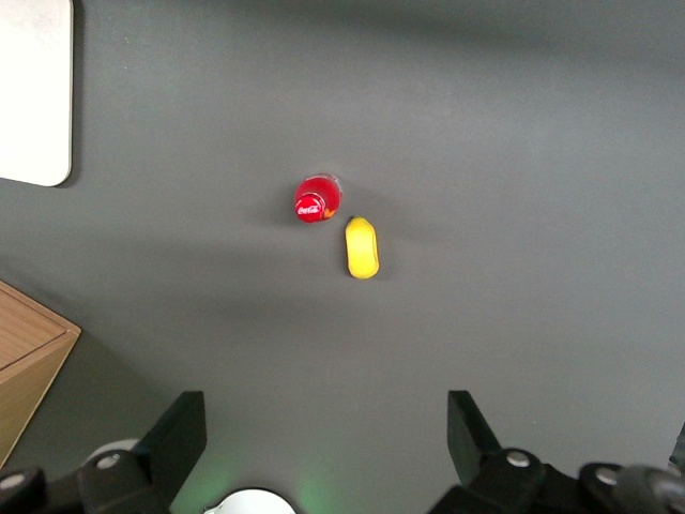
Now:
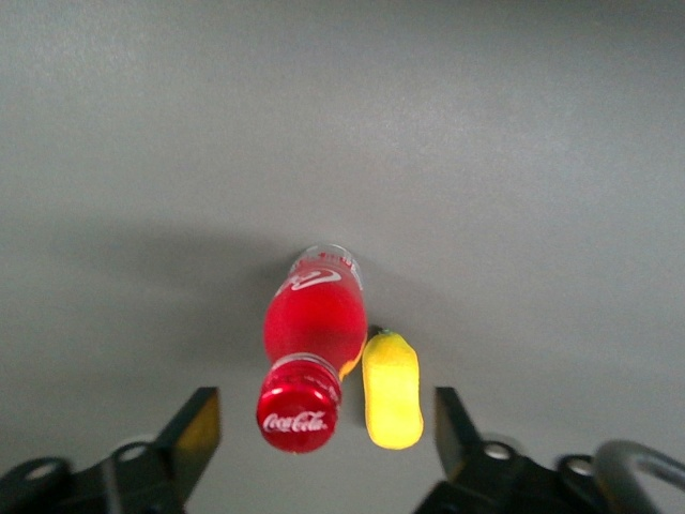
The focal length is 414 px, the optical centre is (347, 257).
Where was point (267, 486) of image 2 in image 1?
[298, 312]
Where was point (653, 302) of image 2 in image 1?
[506, 197]
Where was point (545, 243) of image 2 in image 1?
[442, 166]
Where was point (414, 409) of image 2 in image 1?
[373, 254]
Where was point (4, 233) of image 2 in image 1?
[157, 174]
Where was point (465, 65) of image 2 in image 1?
[391, 73]
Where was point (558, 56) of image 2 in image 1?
[440, 64]
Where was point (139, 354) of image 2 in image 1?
[227, 238]
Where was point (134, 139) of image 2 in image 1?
[222, 121]
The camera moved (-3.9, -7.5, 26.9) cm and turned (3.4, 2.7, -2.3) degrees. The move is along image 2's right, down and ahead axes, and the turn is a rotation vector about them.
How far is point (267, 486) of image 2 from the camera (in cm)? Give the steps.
Match in image 1: (298, 312)
Lens distortion: small
Without the rotation = (298, 312) rotated by (-3.4, -2.7, 2.3) degrees = (275, 335)
Shift in y = 335 − 486 = -151 px
Pixels from centre = 335 − 257 = 78 px
Depth = (focal length × move down − pixels from centre × move ahead) / shift = (414 × (-7.5) − 78 × 26.9) / (-151) = (-3105 − 2098.2) / (-151) = -5203.2 / (-151) = 34.5 cm
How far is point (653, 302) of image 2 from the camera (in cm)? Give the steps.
Match in image 1: (506, 197)
Lens distortion: small
Without the rotation = (506, 197) rotated by (-3.4, -2.7, 2.3) degrees = (485, 229)
Shift in x = 485 − 653 = -168 px
Pixels from centre = 485 − 347 = 138 px
Depth = (focal length × move right − pixels from centre × move ahead) / shift = (414 × (-3.9) − 138 × 26.9) / (-168) = (-1614.6 − 3712.2) / (-168) = -5326.8 / (-168) = 31.7 cm
